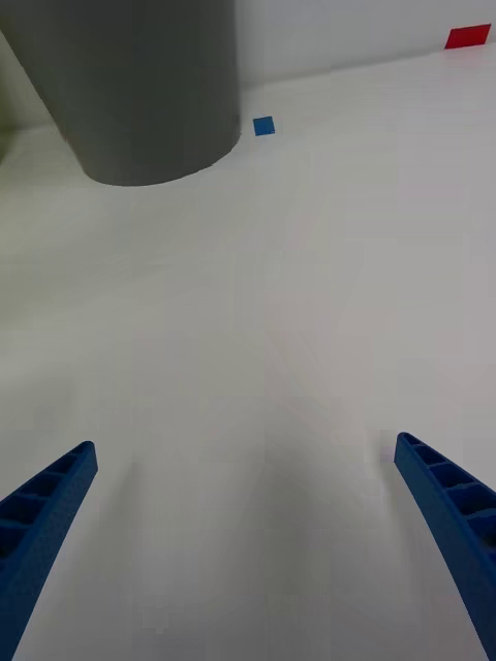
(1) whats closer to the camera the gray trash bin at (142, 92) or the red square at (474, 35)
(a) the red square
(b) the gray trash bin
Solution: (b) the gray trash bin
